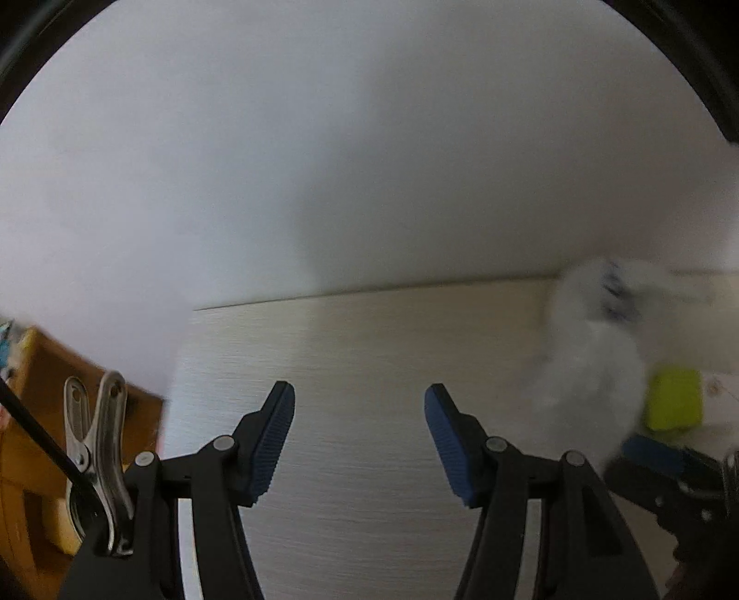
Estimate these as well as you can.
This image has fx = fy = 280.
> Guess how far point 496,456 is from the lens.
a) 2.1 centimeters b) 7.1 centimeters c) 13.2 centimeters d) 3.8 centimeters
b)
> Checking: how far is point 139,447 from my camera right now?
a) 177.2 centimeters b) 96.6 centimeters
b)
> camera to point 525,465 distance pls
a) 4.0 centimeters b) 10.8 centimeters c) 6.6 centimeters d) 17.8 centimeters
c)
